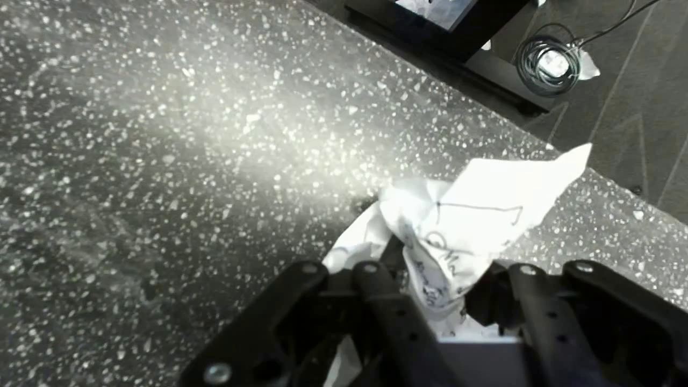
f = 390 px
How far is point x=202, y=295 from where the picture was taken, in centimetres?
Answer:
Approx. 16.6 centimetres.
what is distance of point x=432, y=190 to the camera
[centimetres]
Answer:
Approx. 14.2 centimetres.
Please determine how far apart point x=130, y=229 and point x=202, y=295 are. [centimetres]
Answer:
Approx. 4.1 centimetres.
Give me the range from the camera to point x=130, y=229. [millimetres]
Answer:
Approx. 165 millimetres.
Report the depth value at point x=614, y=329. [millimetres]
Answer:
Approx. 108 millimetres.
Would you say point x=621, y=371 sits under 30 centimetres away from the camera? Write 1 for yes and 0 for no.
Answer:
1
